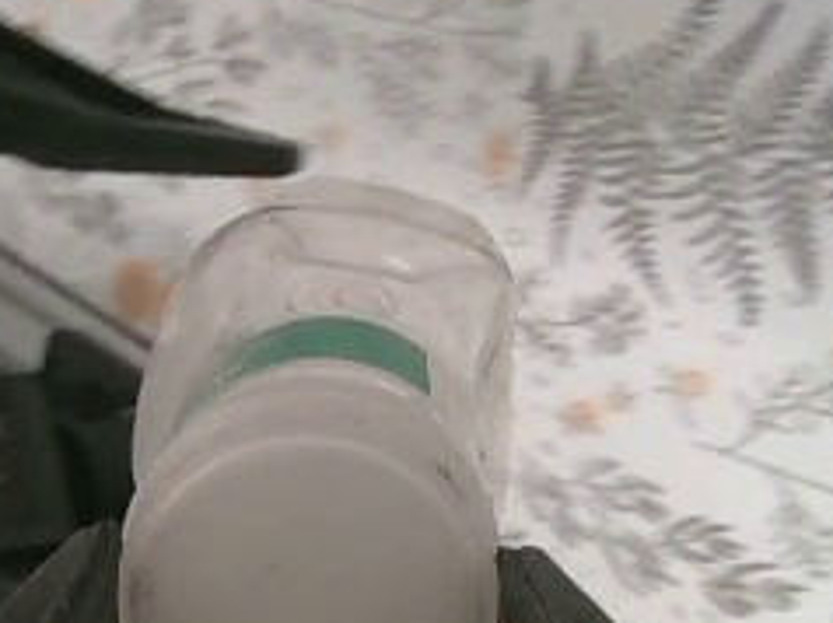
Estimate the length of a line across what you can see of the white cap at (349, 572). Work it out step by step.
Actual span: about 3.7 cm
Edge pixels: (124, 572), (495, 572)
Span in the image = 495 - 124 = 371 px
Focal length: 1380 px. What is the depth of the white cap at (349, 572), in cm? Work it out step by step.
Distance = focal length * actual span / span in the image = 1380 * 3.7 / 371 = 13.8 cm
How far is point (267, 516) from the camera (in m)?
0.14
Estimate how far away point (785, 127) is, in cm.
41.3
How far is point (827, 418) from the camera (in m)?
0.41
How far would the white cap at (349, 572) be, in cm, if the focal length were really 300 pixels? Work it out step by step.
Distance = focal length * actual span / span in the image = 300 * 3.7 / 371 = 3.0 cm
